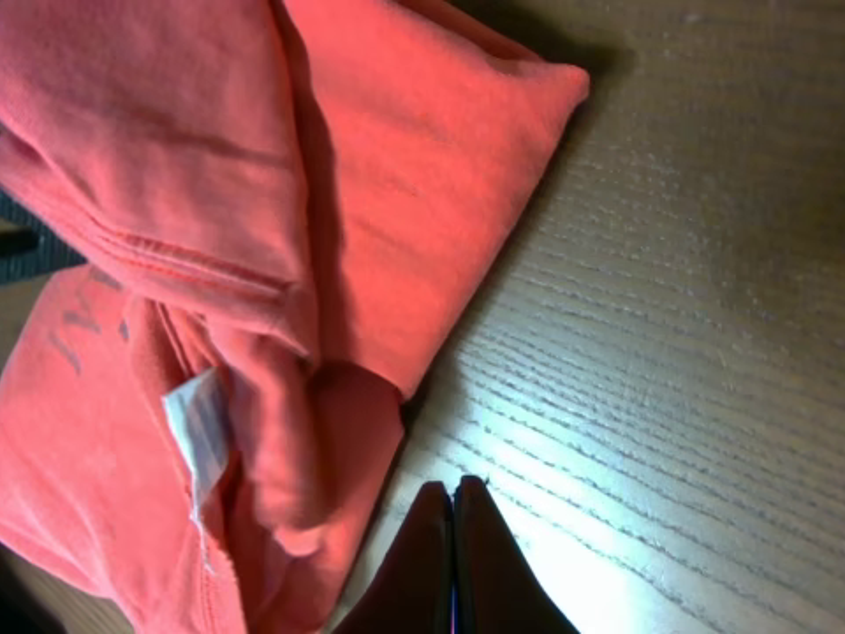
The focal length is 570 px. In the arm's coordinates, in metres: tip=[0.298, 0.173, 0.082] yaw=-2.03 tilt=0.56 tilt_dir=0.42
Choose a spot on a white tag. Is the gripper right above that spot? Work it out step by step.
White tag: pixel (194, 407)
Where the gripper would land: (581, 404)
Offset right in the picture ≈ -0.100 m
Offset up in the picture ≈ 0.001 m
Picture right, in the arm's axes = (cos(yaw), sin(yaw)) = (cos(-2.03), sin(-2.03)) = (-0.443, -0.896)
Picture up, in the arm's axes = (-sin(yaw), cos(yaw)) = (0.896, -0.443)
Move = offset right × picture right + offset up × picture up = -0.100 × (-0.443, -0.896) + 0.001 × (0.896, -0.443) = (0.045, 0.089) m
Goal = tip + move = (0.298, 0.173) + (0.045, 0.089) = (0.343, 0.262) m
Distance to move = √(0.045² + 0.089²) = 0.100 m
Lined up (within 0.02 m)? 0.100 ≥ 0.02, so no
